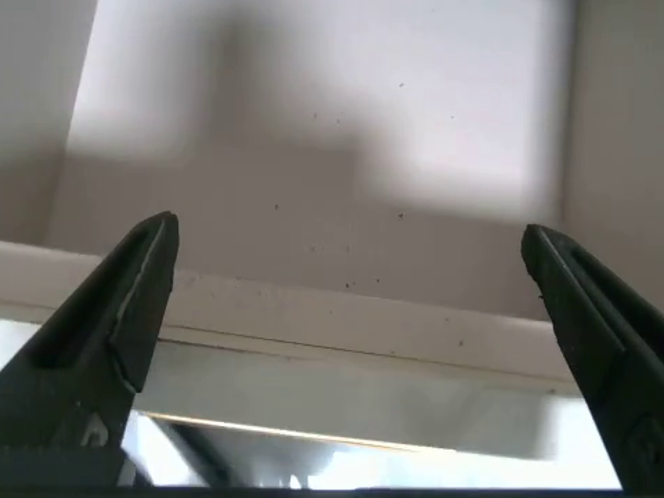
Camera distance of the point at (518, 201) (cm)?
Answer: The point at (518, 201) sits about 30.9 cm away.
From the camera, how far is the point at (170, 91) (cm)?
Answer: Around 29.1 cm.
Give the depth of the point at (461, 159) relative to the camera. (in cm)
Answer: Depth: 30.8 cm.
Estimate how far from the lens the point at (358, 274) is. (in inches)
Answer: 11.4 in from the camera.
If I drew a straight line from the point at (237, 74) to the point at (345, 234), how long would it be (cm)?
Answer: Best guess: 12.9 cm.
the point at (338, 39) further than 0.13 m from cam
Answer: Yes
